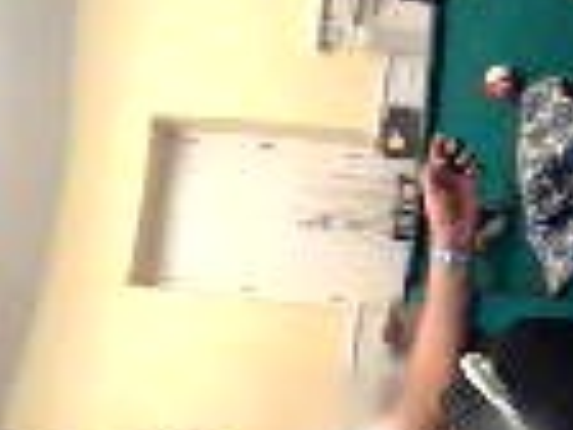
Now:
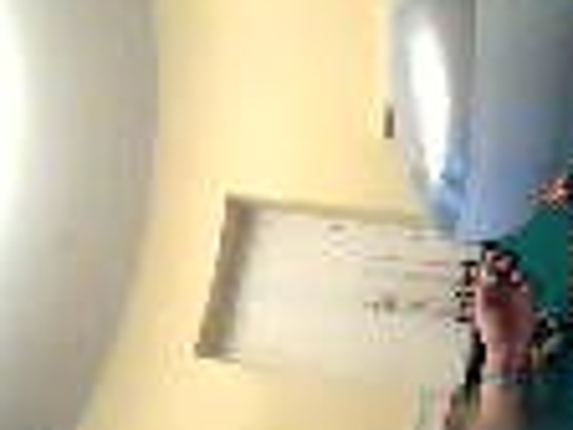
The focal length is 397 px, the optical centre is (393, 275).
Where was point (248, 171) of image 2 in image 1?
[171, 91]
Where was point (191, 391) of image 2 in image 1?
[127, 321]
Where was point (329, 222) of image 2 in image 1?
[257, 140]
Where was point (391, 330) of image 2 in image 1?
[324, 247]
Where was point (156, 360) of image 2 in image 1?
[90, 293]
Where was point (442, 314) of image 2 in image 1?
[374, 231]
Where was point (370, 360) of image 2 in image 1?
[307, 278]
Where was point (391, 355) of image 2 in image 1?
[326, 273]
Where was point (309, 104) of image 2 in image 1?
[238, 17]
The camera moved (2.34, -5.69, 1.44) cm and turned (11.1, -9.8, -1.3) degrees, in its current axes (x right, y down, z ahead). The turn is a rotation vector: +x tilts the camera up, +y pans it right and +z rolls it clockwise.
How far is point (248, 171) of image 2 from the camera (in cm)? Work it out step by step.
Match in image 1: (171, 91)
Lens distortion: too large to triangulate
Depth ≈ 328.5 cm
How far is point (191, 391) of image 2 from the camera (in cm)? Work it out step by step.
Match in image 1: (127, 321)
Lens distortion: too large to triangulate
Depth ≈ 290.5 cm
